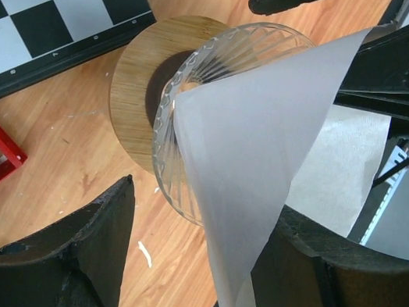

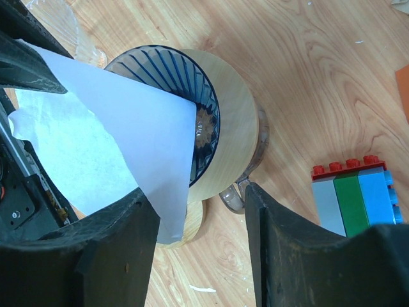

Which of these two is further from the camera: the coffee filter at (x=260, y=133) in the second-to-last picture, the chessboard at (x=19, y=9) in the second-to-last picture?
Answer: The chessboard
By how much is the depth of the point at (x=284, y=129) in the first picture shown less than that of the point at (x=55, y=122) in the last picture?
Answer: 5.9 cm
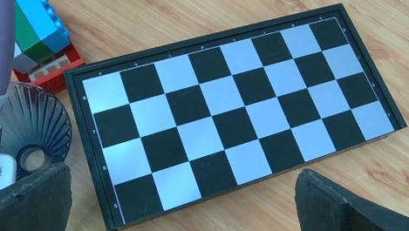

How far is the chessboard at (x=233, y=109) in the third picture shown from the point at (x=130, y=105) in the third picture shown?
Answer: Around 10.0 cm
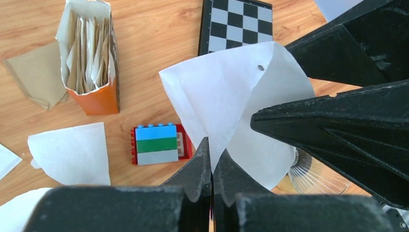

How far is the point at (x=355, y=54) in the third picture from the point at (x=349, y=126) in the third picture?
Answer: Around 8.7 cm
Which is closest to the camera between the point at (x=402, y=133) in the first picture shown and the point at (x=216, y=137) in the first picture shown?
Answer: The point at (x=216, y=137) in the first picture shown
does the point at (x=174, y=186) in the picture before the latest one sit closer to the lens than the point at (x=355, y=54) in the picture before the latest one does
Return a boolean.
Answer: True
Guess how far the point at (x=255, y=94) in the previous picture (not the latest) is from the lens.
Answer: Around 37.9 cm
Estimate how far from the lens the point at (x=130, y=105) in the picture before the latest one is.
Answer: Around 35.6 cm
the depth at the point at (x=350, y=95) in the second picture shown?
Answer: Around 27.0 cm
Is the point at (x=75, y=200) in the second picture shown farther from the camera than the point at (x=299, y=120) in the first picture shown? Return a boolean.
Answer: True
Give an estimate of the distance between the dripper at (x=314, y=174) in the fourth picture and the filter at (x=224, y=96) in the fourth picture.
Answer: Around 26.9 cm
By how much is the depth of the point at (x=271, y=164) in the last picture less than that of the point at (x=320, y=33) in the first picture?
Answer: 25.3 cm
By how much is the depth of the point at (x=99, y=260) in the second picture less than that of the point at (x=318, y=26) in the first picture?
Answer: 32.2 cm
